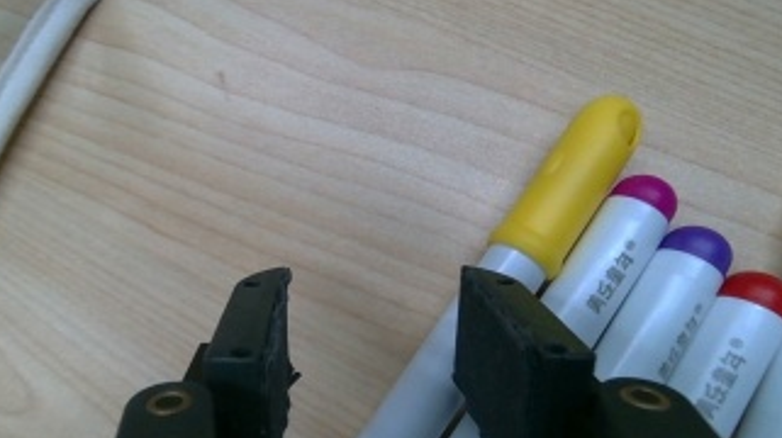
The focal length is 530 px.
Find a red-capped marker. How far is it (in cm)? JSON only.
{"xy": [739, 334], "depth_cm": 11.0}
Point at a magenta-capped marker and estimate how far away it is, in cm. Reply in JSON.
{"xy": [612, 256], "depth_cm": 11.6}
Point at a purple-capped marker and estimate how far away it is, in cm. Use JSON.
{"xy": [671, 283], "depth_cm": 11.3}
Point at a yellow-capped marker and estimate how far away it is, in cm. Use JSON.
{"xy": [434, 356], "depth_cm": 11.8}
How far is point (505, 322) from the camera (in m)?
0.075
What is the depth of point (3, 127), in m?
0.148
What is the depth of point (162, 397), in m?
0.069
